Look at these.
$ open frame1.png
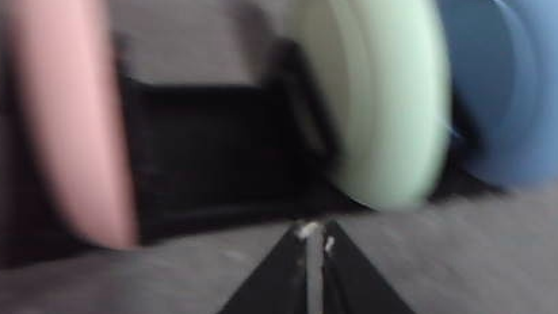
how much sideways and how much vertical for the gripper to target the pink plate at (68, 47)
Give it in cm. left: 9.2 cm; up: 0.7 cm
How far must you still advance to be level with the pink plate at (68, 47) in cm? 11.6 cm
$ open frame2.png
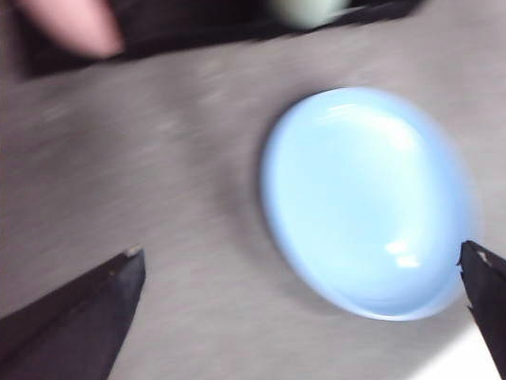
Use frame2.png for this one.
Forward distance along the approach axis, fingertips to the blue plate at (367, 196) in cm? 24.6 cm
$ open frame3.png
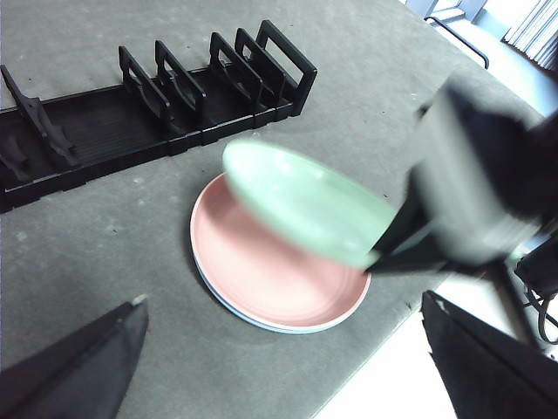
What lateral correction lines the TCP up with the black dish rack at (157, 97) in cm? left: 14.1 cm
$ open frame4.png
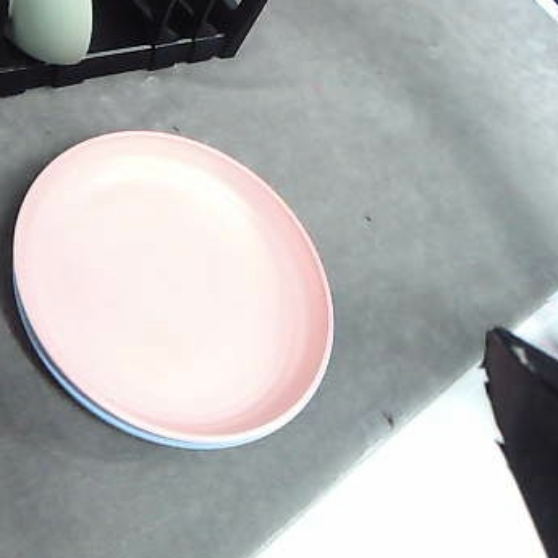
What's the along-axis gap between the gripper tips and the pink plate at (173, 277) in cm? 30.3 cm
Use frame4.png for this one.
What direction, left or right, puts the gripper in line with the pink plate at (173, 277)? left
